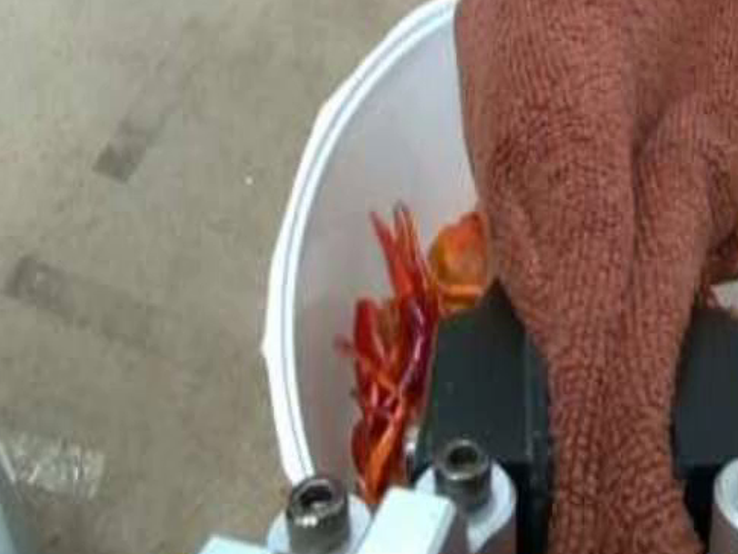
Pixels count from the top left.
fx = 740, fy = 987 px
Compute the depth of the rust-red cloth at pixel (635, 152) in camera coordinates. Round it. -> It's roughly 12 centimeters from the lens.
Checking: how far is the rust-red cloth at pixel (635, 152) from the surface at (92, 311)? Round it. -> Around 95 centimeters.
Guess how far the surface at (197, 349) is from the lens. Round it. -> 97 centimeters.
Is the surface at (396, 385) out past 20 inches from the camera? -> No.
